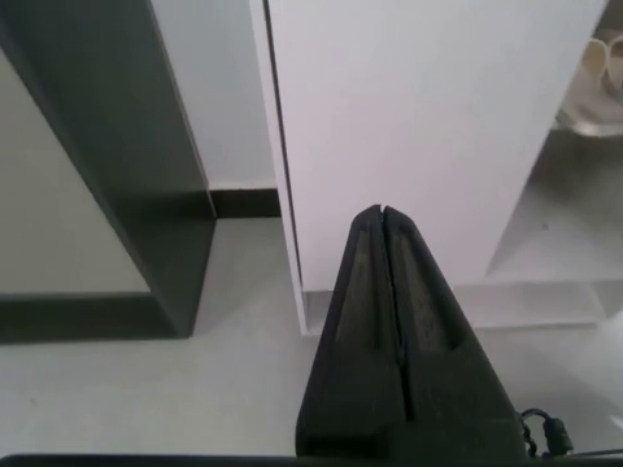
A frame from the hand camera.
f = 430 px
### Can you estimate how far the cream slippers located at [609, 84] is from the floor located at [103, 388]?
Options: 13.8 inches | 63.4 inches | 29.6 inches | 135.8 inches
29.6 inches

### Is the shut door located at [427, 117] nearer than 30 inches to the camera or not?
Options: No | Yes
Yes

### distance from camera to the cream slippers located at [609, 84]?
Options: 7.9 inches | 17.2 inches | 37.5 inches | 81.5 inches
17.2 inches

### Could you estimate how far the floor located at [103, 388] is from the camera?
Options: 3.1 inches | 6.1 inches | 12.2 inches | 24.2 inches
24.2 inches

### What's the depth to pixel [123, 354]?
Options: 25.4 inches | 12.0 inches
25.4 inches

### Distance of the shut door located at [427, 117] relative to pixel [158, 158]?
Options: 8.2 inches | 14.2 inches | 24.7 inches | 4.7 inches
14.2 inches

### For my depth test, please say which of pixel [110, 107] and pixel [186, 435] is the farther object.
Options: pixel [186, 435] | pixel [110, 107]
pixel [186, 435]

